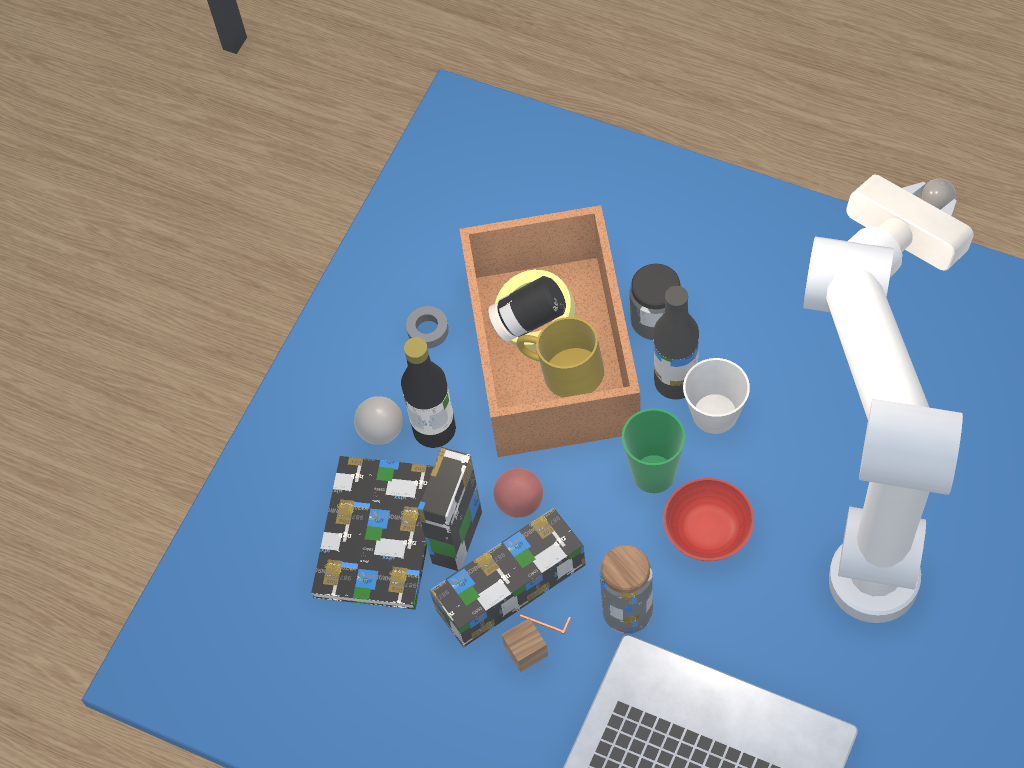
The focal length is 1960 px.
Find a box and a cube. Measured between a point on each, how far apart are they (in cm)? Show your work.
Box: pixel (508, 577), depth ~ 253.1 cm
Cube: pixel (525, 645), depth ~ 251.1 cm
Gap in the image plane ~ 8.8 cm
Depth gap = 253.1 - 251.1 = 2.0 cm
Distance = sqrt(gap in the image plane**2 + depth gap**2) = sqrt(8.8**2 + 2.0**2) = 9.0 cm
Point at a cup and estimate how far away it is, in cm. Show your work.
Pixel: (653, 448)
Edge pixels: (653, 408), (653, 492)
Apparent size = 492 - 408 = 84 px
Physical size ~ 11.8 cm
Distance = focal length * physical size / apparent size = 1960 * 11.8 / 84 = 275.3 cm
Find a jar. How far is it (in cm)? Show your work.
Pixel: (626, 589)
Edge pixels: (601, 589), (652, 589)
Apparent size = 652 - 601 = 51 px
Physical size ~ 6.4 cm
Distance = focal length * physical size / apparent size = 1960 * 6.4 / 51 = 246.0 cm
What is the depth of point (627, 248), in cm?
283.2
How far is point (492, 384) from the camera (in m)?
2.606
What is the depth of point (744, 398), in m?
2.631
